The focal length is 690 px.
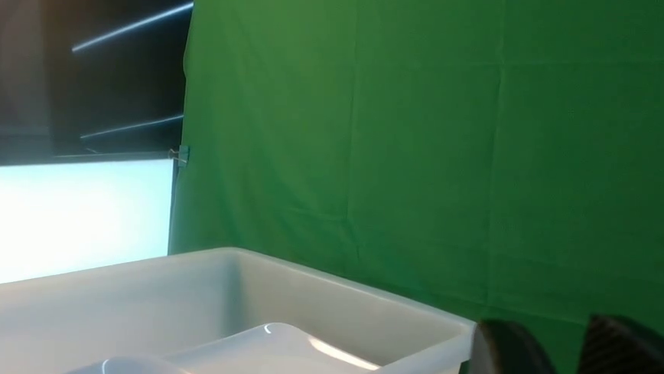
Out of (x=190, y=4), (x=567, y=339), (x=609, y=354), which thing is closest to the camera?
(x=609, y=354)

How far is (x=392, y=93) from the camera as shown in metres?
0.824

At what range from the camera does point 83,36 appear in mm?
2036

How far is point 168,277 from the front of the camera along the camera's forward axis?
833 mm

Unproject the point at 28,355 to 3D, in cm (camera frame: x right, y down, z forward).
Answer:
(-31.5, 17.4, 70.9)

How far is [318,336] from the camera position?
843mm

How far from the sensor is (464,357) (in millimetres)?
660

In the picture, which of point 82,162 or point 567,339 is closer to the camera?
point 567,339

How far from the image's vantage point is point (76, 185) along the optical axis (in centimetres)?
216.9

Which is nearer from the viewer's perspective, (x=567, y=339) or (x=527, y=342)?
(x=527, y=342)

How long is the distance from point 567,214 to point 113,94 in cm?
171.5

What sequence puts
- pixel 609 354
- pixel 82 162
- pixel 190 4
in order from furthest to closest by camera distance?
1. pixel 82 162
2. pixel 190 4
3. pixel 609 354

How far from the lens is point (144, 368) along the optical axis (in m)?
0.591

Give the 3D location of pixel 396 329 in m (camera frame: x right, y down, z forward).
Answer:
(0.071, 0.156, 0.768)

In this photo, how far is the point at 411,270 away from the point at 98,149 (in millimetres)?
1537

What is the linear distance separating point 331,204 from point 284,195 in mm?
81

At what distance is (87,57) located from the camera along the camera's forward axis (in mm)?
2055

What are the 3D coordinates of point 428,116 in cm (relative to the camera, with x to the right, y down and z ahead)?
(11.0, -8.0, 79.5)

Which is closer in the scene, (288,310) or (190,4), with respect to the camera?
(288,310)

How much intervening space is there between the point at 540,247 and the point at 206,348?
0.374 meters

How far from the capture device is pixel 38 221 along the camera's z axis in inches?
82.17

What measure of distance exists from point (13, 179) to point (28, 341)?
1471mm

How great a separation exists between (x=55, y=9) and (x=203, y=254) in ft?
4.580
